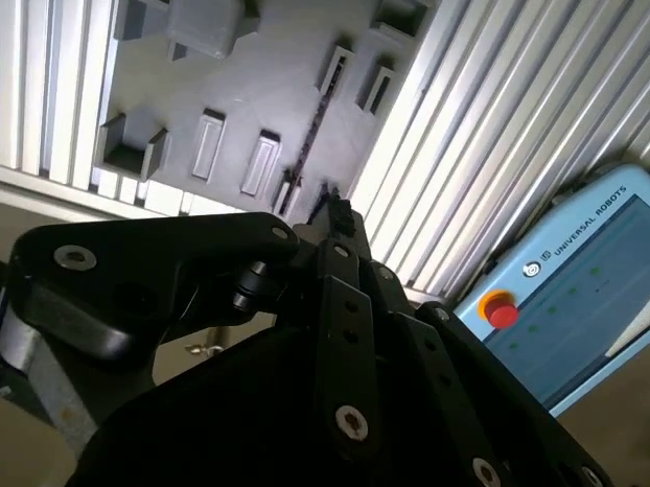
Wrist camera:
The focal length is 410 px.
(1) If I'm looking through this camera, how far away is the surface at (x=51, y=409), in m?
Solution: Roughly 0.066 metres.
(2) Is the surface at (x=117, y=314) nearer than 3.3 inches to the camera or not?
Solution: yes
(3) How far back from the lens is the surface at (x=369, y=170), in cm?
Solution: I'd say 37.2 centimetres.
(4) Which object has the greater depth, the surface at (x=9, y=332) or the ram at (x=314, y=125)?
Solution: Probably the ram at (x=314, y=125).
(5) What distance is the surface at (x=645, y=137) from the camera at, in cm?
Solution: I'd estimate 37.3 centimetres.
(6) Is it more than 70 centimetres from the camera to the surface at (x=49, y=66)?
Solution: no
